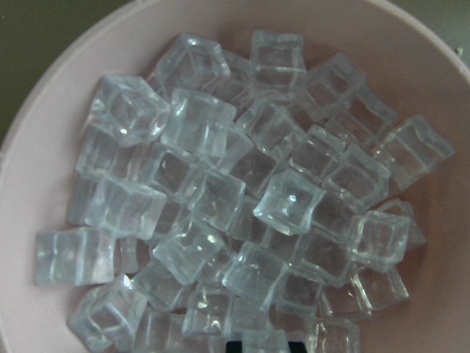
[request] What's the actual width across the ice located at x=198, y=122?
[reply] 26 mm
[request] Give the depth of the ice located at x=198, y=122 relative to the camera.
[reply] 146 mm
